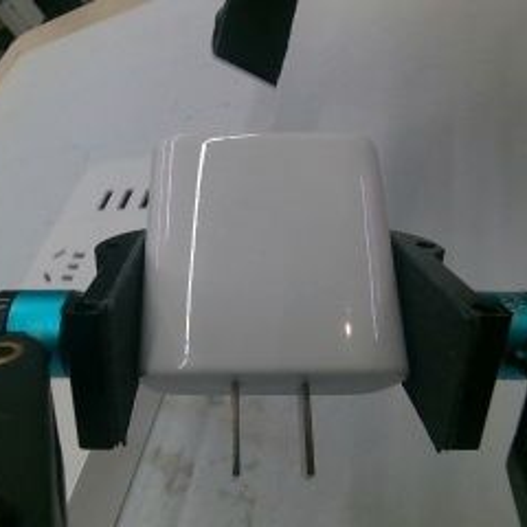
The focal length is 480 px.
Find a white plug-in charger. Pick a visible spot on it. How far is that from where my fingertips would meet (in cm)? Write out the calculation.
Where the fingertips would meet: at (265, 290), depth ~ 11.2 cm
White plug-in charger: at (271, 308), depth ~ 7.8 cm
Forward = object depth - fingertip depth = 7.8 - 11.2 = -3.4 cm
Right of the fingertips ~ -0.2 cm
Down from the fingertips ~ 0.1 cm
Straight-line distance = sqrt(forward**2 + right**2 + down**2) = sqrt((-3.4)**2 + (-0.2)**2 + 0.1**2) = 3.4 cm
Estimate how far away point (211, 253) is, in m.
0.08
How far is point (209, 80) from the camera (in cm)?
34.1
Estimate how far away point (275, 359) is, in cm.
7.6
